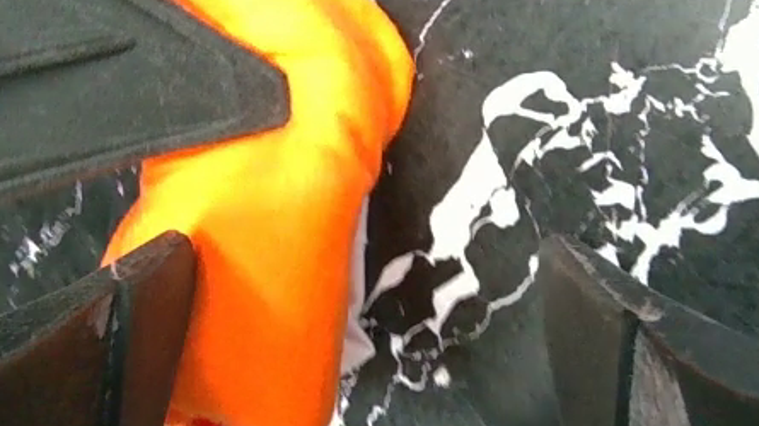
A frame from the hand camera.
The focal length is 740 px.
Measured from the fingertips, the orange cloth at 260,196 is 2 cm away.
